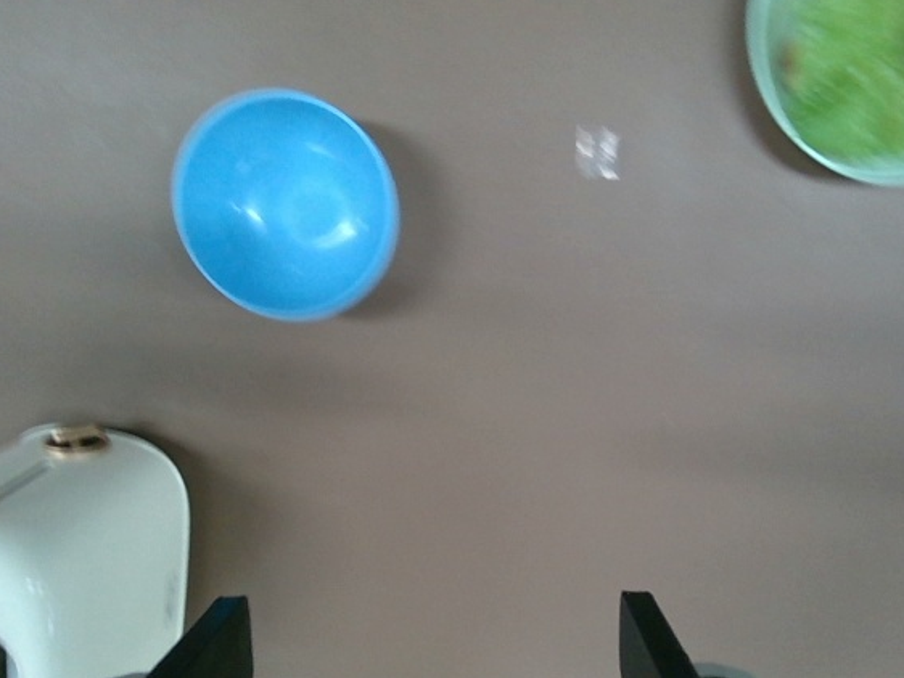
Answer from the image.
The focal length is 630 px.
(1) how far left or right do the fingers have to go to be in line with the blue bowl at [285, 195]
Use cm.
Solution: left: 12.1
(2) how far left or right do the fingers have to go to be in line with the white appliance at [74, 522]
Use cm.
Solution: left: 23.1
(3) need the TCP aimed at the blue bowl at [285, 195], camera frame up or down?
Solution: up
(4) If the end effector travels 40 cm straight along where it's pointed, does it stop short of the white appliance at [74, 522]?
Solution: No
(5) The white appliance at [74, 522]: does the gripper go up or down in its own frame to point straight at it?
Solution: down
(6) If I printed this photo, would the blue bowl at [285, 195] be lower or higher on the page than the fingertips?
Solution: Higher
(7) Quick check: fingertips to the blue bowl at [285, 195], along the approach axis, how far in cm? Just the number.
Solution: 27.4
